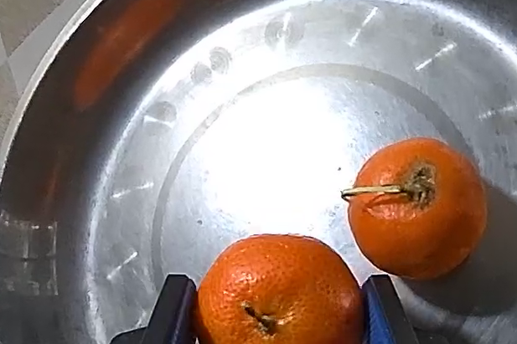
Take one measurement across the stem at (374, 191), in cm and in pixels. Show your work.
True size ≈ 1.7 cm
Endpoints: (340, 194), (409, 188)
Size in pixels = √((409 - 340)² + (194 - 188)²) = 69 px
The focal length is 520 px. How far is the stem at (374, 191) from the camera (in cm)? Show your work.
Distance from the camera = focal length · true size / size in pixels = 520 · 1.7 / 69 = 12.8 cm
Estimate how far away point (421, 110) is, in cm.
15.9
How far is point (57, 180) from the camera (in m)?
0.191
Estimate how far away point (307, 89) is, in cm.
17.7
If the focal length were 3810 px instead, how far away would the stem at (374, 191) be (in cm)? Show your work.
Distance from the camera = focal length · true size / size in pixels = 3810 · 1.7 / 69 = 93.9 cm
